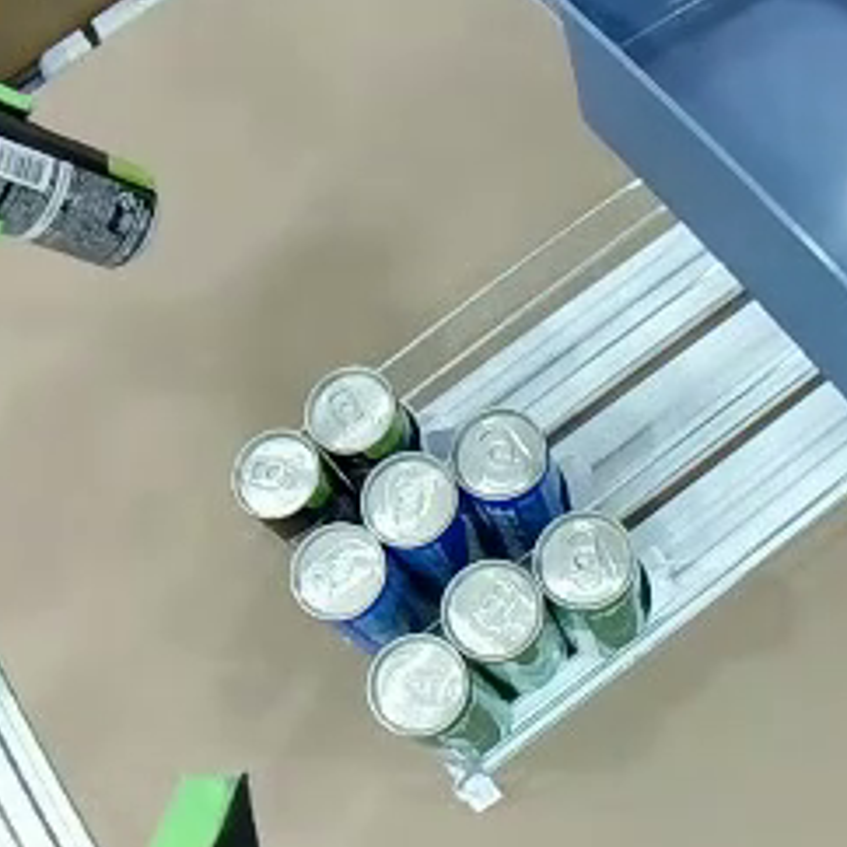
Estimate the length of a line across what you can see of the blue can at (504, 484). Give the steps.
Real size ≈ 4.7 cm
Edge pixels: (475, 503), (552, 455)
Size in pixels = √((552 - 475)² + (503 - 455)²) = 91 px
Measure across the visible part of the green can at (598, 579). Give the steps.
Real size ≈ 4.7 cm
Edge pixels: (551, 603), (635, 561)
Size in pixels = √((635 - 551)² + (603 - 561)²) = 94 px
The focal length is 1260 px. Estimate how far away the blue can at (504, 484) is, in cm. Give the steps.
Depth = focal length × real size / size in pixels = 1260 × 4.7 / 91 = 65.1 cm
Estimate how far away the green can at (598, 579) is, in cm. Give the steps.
Depth = focal length × real size / size in pixels = 1260 × 4.7 / 94 = 63.0 cm
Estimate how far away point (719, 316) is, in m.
0.814
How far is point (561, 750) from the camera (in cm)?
74.0
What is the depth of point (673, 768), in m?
0.729
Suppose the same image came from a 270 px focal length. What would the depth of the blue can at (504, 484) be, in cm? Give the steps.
Depth = focal length × real size / size in pixels = 270 × 4.7 / 91 = 13.9 cm
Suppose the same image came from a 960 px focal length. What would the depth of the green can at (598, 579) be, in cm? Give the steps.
Depth = focal length × real size / size in pixels = 960 × 4.7 / 94 = 48.0 cm
